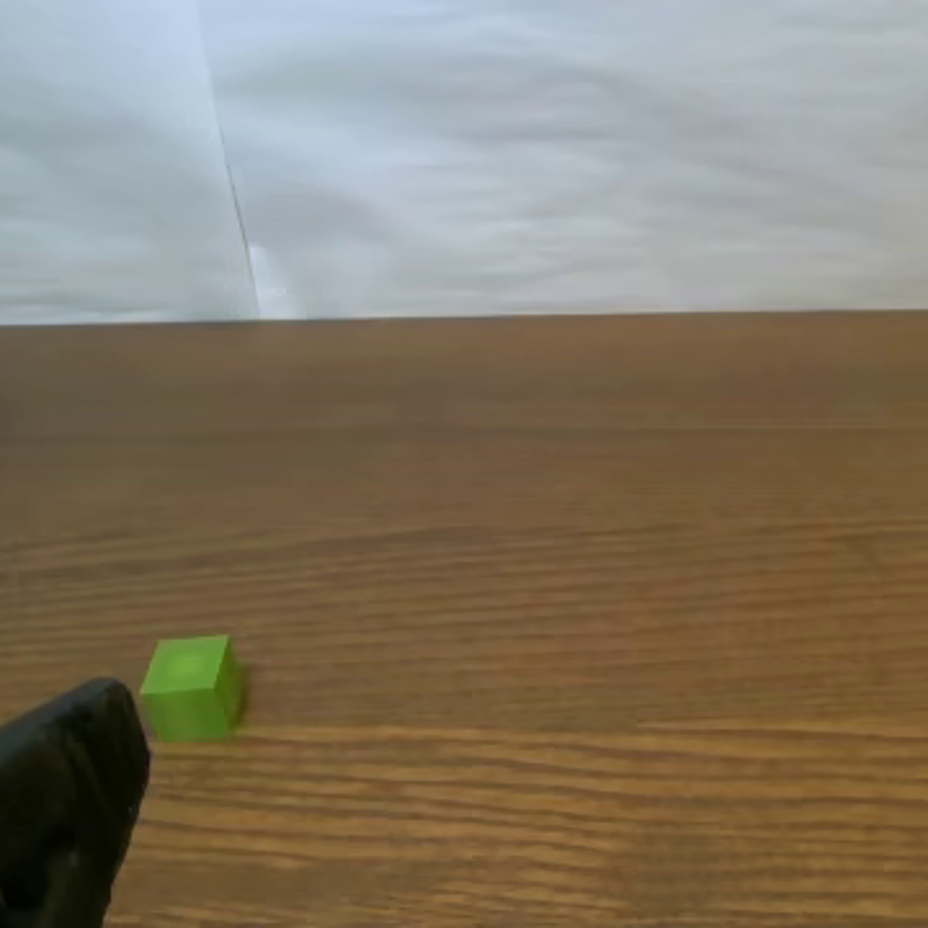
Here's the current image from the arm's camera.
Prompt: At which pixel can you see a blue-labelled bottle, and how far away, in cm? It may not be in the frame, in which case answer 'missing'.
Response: missing

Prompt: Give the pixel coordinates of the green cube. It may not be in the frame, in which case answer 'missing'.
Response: (192, 689)

